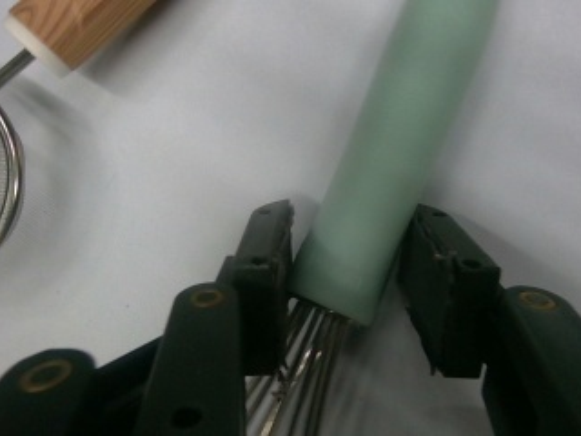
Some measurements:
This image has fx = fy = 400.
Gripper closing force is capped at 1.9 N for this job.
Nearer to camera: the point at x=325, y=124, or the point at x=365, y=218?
the point at x=365, y=218
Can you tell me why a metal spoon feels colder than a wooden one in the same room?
Metal conducts heat away from the skin faster than wood does, so it feels colder at the same temperature.
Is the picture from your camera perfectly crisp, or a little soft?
A little soft
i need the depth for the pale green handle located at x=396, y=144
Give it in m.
approx. 0.096 m
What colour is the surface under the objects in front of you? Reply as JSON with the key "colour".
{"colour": "white"}
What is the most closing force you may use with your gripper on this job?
You may use at most 1.9 N of closing force.
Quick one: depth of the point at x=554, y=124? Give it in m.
approx. 0.110 m
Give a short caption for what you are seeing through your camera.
Gripper jaws around a whisk handle
